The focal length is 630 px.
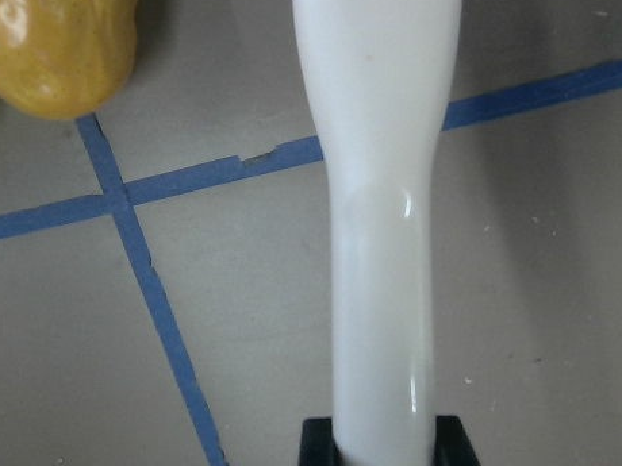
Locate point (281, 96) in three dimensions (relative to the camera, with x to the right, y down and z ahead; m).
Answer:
(-0.011, -0.051, 0.235)

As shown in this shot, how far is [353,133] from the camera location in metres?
0.137

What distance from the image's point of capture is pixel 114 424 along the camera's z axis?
29.9cm

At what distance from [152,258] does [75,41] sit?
3.94 inches

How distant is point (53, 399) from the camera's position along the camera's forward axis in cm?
29.8

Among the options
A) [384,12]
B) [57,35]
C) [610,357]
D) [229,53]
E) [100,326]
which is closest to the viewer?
[384,12]

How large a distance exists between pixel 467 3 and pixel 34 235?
19.7 cm

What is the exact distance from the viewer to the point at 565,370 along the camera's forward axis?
10.18 inches

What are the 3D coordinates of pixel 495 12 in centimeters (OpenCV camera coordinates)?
(6.4, -7.6, 21.5)

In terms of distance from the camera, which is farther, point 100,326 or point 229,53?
point 100,326

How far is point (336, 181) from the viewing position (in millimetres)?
142

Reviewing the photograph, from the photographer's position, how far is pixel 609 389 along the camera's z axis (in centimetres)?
25.9

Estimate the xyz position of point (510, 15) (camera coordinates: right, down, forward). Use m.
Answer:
(0.069, -0.075, 0.215)

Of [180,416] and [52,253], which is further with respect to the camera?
[180,416]

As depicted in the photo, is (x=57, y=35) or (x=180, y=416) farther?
(x=180, y=416)

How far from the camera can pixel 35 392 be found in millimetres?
298

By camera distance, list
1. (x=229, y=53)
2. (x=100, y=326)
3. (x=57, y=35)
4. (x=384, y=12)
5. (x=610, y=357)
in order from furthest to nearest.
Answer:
(x=100, y=326) → (x=610, y=357) → (x=229, y=53) → (x=57, y=35) → (x=384, y=12)

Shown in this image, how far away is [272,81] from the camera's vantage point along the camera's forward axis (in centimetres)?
23.4

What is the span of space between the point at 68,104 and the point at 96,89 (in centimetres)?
1.0

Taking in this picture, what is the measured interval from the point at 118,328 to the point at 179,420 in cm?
5.2

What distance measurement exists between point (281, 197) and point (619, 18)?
0.137m

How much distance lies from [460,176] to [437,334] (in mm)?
68

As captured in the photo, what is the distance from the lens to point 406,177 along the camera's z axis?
136 mm
